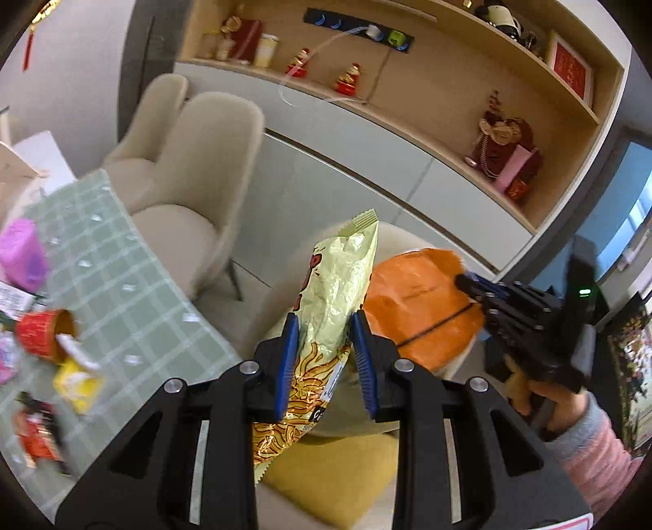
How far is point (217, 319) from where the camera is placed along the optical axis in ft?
3.521

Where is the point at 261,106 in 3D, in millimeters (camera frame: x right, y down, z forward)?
(-224, -555, 759)

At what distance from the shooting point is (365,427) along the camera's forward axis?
0.259 m

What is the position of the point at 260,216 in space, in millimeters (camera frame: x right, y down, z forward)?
(-270, -192, 1042)

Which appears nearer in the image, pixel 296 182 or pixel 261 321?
pixel 261 321

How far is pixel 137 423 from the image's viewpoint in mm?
44

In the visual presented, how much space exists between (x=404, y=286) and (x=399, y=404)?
0.536 ft

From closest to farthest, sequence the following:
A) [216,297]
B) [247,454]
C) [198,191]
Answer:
[247,454]
[198,191]
[216,297]

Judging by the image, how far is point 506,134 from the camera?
63.1 cm

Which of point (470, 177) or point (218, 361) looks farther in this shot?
point (470, 177)

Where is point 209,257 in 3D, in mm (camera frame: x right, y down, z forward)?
(-355, -9, 724)

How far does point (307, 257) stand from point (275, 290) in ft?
0.278

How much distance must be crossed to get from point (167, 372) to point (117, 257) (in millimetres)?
201

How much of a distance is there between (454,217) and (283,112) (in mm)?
663

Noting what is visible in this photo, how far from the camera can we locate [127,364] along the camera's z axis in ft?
0.684

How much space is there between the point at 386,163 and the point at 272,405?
2.468 ft

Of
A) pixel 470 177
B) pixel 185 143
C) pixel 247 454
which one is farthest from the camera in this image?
pixel 185 143

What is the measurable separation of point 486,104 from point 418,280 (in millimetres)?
899

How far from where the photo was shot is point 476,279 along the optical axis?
0.744ft

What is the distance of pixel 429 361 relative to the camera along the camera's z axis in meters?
0.185

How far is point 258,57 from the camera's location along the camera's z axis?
84.0 centimetres

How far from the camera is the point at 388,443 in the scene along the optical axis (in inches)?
16.97

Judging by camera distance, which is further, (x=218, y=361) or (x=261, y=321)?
(x=261, y=321)
